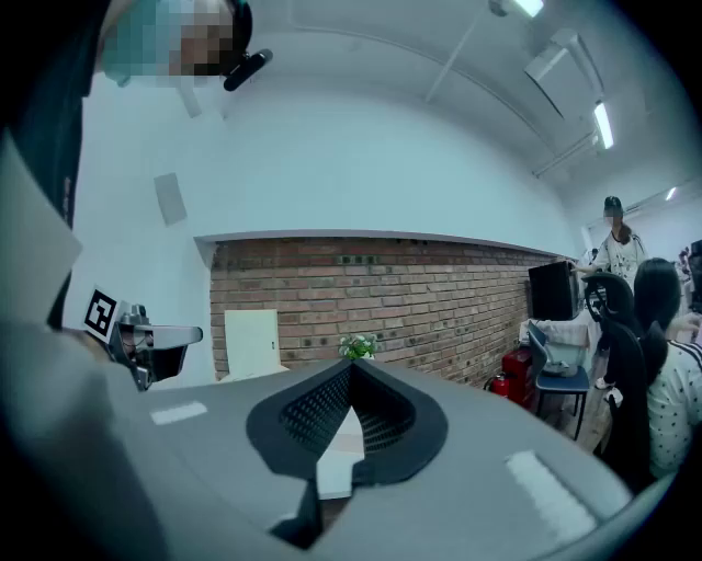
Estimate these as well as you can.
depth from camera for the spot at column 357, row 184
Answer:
79.4 cm
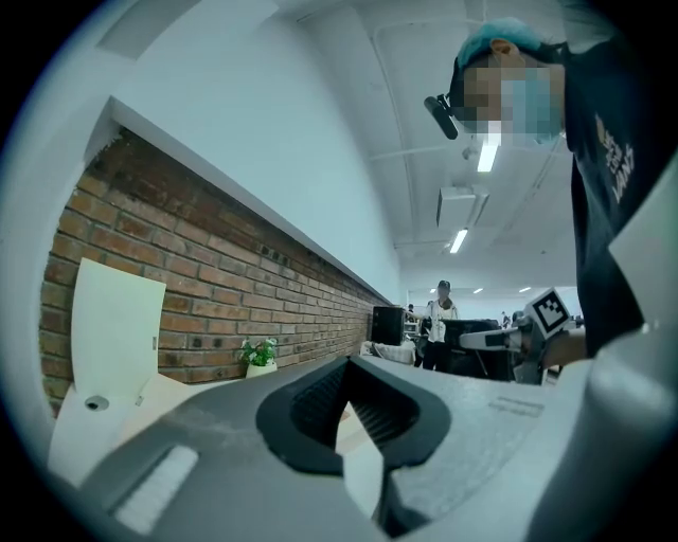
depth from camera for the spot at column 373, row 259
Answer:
186.4 cm
